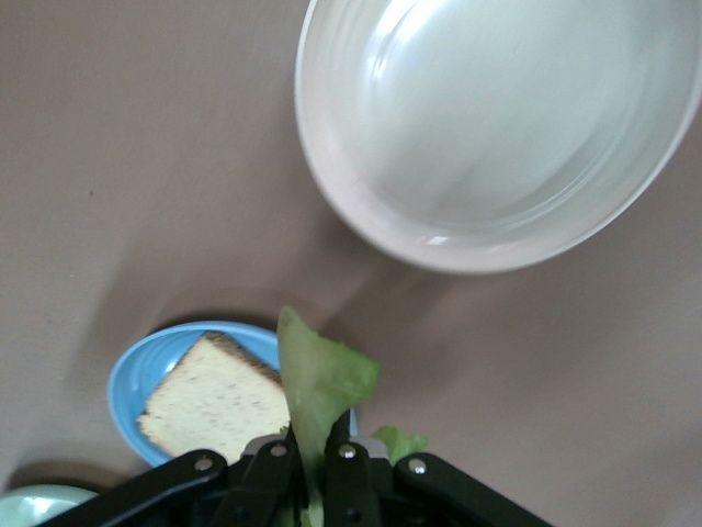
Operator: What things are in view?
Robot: A large white dish, a blue dish holding a slice of bread, a green leaf in a black gripper, and part of a pale green dish are on a greyish surface.
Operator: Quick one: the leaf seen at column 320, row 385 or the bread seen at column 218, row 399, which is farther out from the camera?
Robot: the bread
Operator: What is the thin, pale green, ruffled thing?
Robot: A lettuce leaf
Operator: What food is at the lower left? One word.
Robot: Bread
